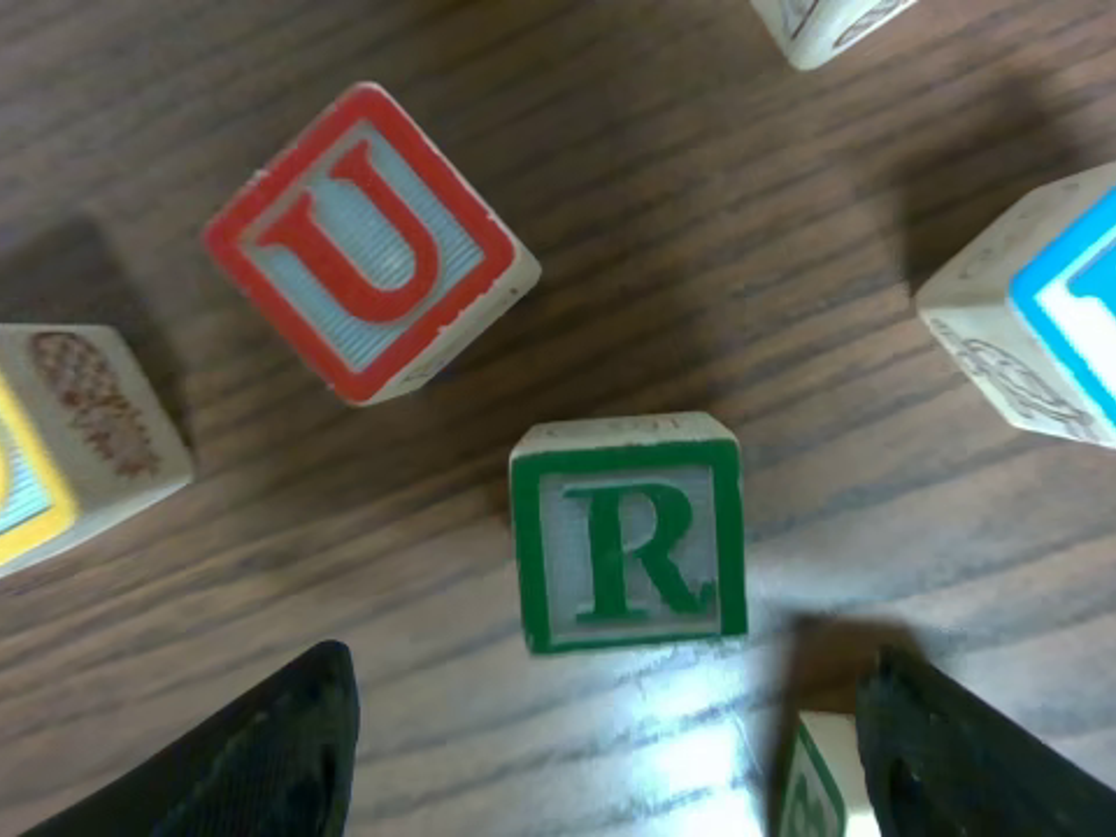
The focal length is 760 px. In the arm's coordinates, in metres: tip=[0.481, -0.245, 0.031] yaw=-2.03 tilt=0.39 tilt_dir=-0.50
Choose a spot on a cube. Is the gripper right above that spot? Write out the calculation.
Cube: pixel (628, 519)
Where the gripper would land: (593, 673)
Error right in the picture: about 0.005 m
Error up in the picture: about 0.020 m
Picture right, in the arm's axes = (cos(yaw), sin(yaw)) = (cos(-2.03), sin(-2.03)) = (-0.443, -0.896)
Picture up, in the arm's axes = (-sin(yaw), cos(yaw)) = (0.896, -0.443)
Move = error right * picture right + error up * picture up = 0.005 * (-0.443, -0.896) + 0.020 * (0.896, -0.443) = (0.016, -0.013) m
New position = tip + move = (0.481, -0.245) + (0.016, -0.013) = (0.497, -0.258) m
Distance to move = sqrt(0.016^2 + (-0.013)^2) = 0.021 m
Lined up (within 0.02 m)? 0.021 >= 0.02, so no
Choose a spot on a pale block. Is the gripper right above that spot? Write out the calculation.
Pale block: pixel (824, 805)
Where the gripper would land: (593, 673)
Error right in the picture: about 0.035 m
Error up in the picture: about -0.025 m
Picture right, in the arm's axes = (cos(yaw), sin(yaw)) = (cos(-2.03), sin(-2.03)) = (-0.443, -0.896)
Picture up, in the arm's axes = (-sin(yaw), cos(yaw)) = (0.896, -0.443)
Move = error right * picture right + error up * picture up = 0.035 * (-0.443, -0.896) + (-0.025) * (0.896, -0.443) = (-0.038, -0.020) m
New position = tip + move = (0.481, -0.245) + (-0.038, -0.020) = (0.443, -0.265) m
Distance to move = sqrt((-0.038)^2 + (-0.020)^2) = 0.043 m
Lined up (within 0.02 m)? 0.043 >= 0.02, so no
